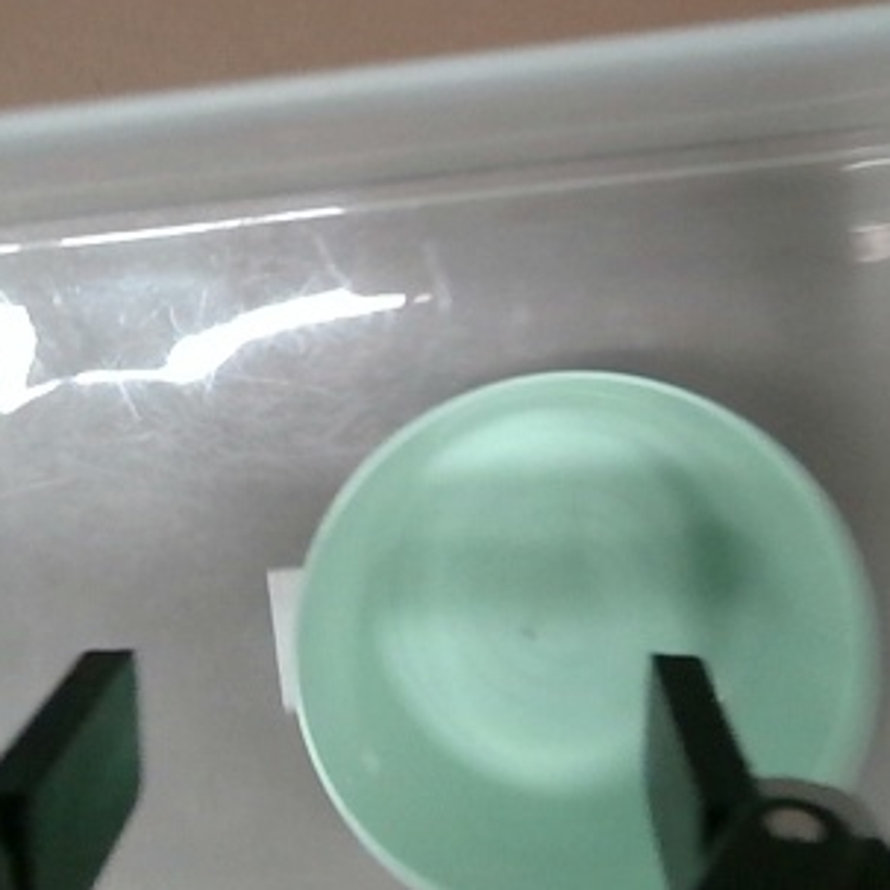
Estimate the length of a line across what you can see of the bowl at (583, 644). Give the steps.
Physical size ≈ 13.1 cm
Opposite edges: (339, 805), (811, 480)
Size in the image = √((811 − 339)² + (805 − 480)²) = 573 px
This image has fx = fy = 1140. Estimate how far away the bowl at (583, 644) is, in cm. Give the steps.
Depth = focal length × physical size ÷ size in the image = 1140 × 13.1 ÷ 573 = 26.1 cm
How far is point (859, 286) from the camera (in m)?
0.27
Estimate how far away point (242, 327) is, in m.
0.28
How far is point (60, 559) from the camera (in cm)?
28.1
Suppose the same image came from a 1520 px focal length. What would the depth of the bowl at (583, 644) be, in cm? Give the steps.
Depth = focal length × physical size ÷ size in the image = 1520 × 13.1 ÷ 573 = 34.8 cm
